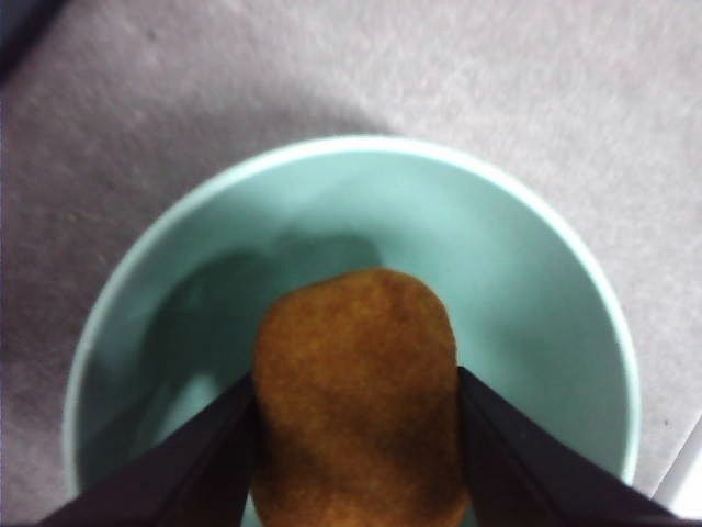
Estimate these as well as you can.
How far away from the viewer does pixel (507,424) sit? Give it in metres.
0.092 metres

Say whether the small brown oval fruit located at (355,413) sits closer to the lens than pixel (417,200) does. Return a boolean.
True

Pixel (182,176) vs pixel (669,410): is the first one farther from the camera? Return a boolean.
False

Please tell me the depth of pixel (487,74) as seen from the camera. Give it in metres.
0.170 metres

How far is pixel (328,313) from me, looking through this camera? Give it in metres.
0.109 metres

